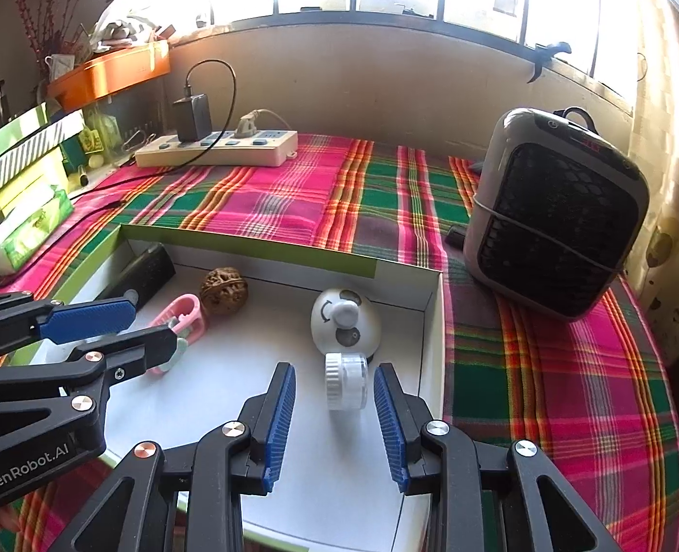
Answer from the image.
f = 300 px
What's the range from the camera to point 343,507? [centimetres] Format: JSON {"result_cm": 10.0}
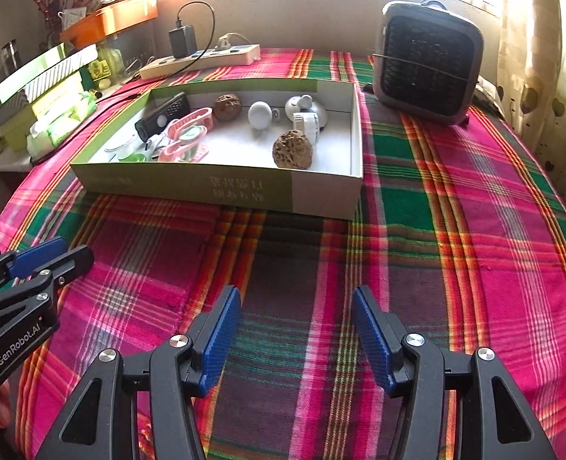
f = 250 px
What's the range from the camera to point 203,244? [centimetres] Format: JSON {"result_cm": 14.7}
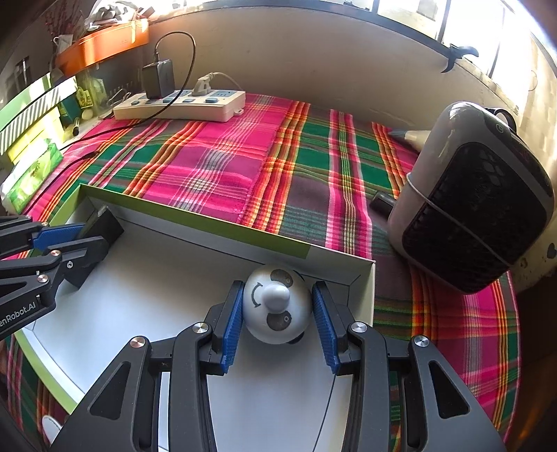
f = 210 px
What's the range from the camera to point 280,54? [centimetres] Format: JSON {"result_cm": 31.0}
